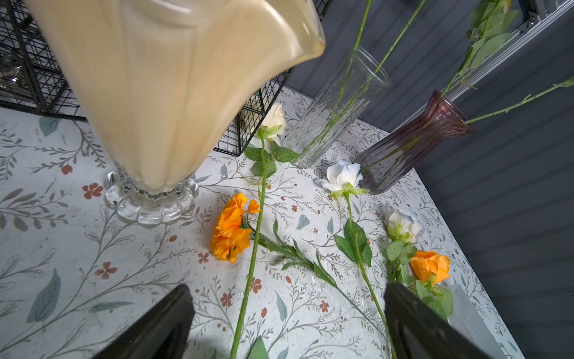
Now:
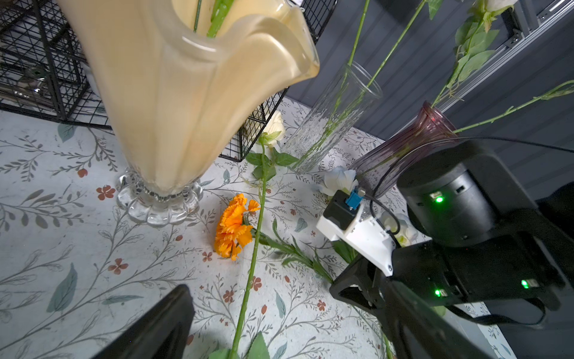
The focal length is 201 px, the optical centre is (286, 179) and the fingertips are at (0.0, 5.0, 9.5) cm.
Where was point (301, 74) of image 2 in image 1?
[303, 53]
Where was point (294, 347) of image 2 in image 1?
[296, 351]
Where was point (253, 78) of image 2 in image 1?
[245, 58]
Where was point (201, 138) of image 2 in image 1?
[190, 127]
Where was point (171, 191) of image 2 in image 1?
[162, 188]
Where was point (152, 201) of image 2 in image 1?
[143, 200]
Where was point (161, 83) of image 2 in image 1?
[130, 61]
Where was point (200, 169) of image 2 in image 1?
[193, 163]
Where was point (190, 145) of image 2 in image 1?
[178, 136]
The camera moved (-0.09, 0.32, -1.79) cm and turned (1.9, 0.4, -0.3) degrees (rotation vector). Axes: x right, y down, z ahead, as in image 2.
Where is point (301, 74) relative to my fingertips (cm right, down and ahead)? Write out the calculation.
Match in image 1: (303, 53)
Lens distortion: small
With the camera's turn undone = (303, 53) rotated by (-1.9, -0.4, 0.3) degrees = (302, 62)
Disparity in y = 62 - 74 = -12 px
Pixels from centre = 62 - 179 = -117 px
Depth = (focal length * move down - pixels from centre * move ahead) / disparity = (201 * 0.32 - (-117) * (-1.79)) / (-12) = (64.32 - 209.43) / (-12) = -145.11 / (-12) = 12.1 cm
Right of the camera ≈ 0.9 cm
Down from the camera ≈ -5.9 cm
Offset = (right, down, depth) - fingertips = (0.9, -5.9, 12.1) - (0.0, 5.0, 9.5) = (0.9, -10.9, 2.6) cm
Between the fingers? no
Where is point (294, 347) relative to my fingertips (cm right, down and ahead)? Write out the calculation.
Match in image 1: (296, 351)
Lens distortion: small
With the camera's turn undone = (296, 351) rotated by (-1.9, -0.4, 0.3) degrees = (294, 363)
Disparity in y = 363 - 347 = 16 px
Pixels from centre = 363 - 179 = 184 px
Depth = (focal length * move down - pixels from centre * move ahead) / disparity = (201 * 0.32 - 184 * (-1.79)) / 16 = (64.32 - (-329.36)) / 16 = 393.68 / 16 = 24.6 cm
Right of the camera ≈ 1.0 cm
Down from the camera ≈ 19.2 cm
Offset = (right, down, depth) - fingertips = (1.0, 19.2, 24.6) - (0.0, 5.0, 9.5) = (1.0, 14.2, 15.1) cm
Between the fingers? no
